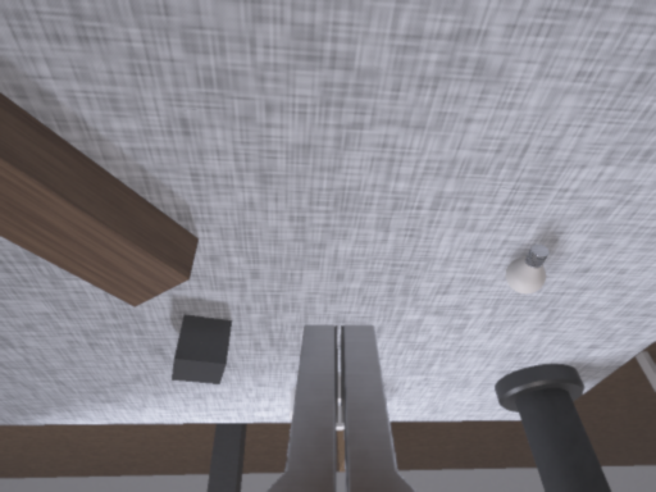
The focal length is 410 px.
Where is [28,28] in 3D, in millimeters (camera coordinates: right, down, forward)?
(-126, -92, 175)

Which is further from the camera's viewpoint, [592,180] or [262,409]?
[262,409]

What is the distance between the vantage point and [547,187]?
0.829ft

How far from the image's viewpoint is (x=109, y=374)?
16.46 inches

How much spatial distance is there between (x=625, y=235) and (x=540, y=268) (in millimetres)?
67

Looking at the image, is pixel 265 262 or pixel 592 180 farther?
pixel 265 262

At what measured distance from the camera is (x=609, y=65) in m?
0.197

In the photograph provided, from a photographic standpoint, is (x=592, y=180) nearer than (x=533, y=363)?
Yes

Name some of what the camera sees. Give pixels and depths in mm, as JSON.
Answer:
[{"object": "bulb", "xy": [528, 270], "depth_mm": 283}, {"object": "block", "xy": [201, 350], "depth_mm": 326}]

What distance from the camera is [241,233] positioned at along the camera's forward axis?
27.3 centimetres

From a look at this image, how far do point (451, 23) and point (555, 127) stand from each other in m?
0.086

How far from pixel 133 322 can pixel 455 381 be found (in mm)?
337

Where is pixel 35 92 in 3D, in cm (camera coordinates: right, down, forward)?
(-13.8, -7.2, 19.6)

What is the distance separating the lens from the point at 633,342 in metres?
0.409

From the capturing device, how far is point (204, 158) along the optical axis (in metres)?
0.227

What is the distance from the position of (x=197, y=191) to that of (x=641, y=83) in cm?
23.9

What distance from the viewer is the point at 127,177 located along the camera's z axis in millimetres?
235

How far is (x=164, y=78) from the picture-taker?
0.193 m
